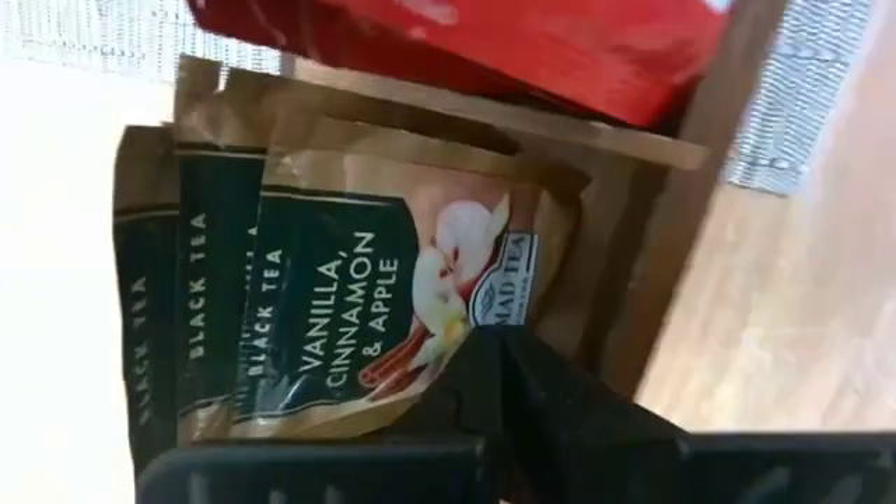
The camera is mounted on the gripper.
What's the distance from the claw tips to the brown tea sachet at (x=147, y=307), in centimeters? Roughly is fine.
7
